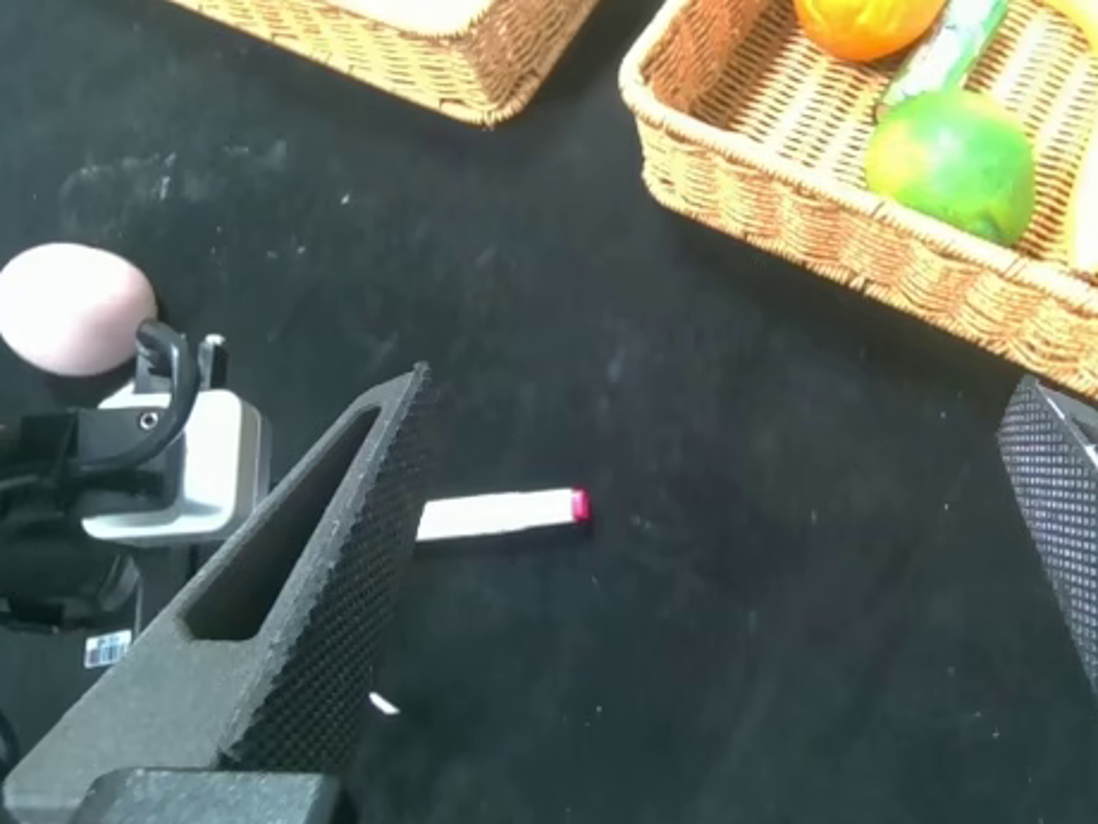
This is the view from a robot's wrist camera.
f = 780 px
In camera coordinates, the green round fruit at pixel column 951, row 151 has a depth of 30.1 centimetres.
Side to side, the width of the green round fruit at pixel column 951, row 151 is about 6.6 centimetres.
